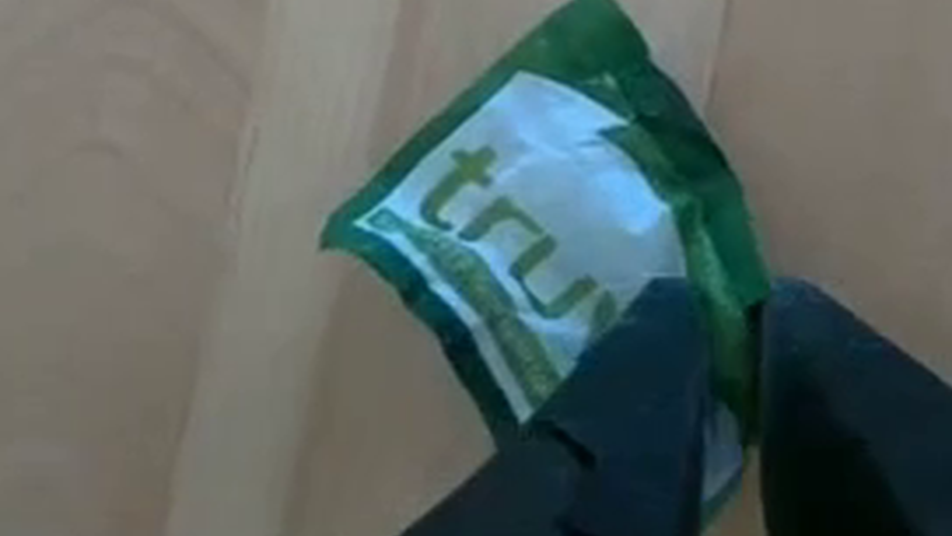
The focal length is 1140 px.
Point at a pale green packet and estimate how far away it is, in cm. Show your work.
Pixel: (554, 194)
Opposite edges: (477, 398), (729, 170)
Size in pixels = √((729 − 477)² + (398 − 170)²) = 340 px
Physical size ≈ 3.1 cm
Distance from the camera = focal length × physical size ÷ size in pixels = 1140 × 3.1 ÷ 340 = 10.4 cm
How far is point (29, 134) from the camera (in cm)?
11.4
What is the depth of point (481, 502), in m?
0.06
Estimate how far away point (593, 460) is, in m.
0.07
